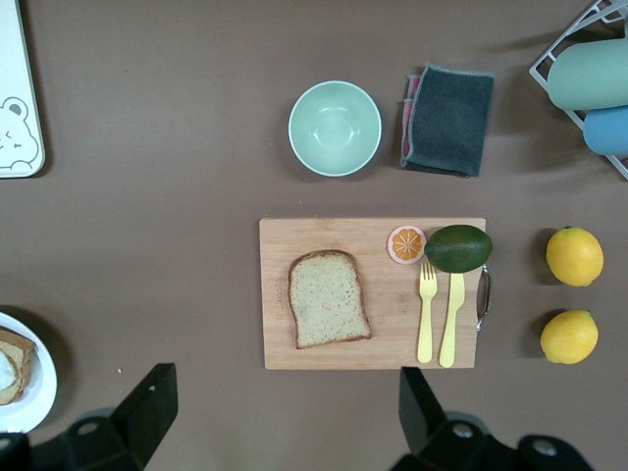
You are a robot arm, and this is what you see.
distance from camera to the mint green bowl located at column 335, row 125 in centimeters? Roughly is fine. 53
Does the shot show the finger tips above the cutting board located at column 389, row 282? no
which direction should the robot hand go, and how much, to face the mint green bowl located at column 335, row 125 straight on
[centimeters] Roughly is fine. right 4, then up 17
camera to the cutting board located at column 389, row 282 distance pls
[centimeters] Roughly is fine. 57
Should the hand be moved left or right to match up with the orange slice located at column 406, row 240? right
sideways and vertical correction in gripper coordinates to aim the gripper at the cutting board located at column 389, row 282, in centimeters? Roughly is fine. right 12, then down 5
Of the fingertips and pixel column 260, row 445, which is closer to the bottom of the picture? pixel column 260, row 445
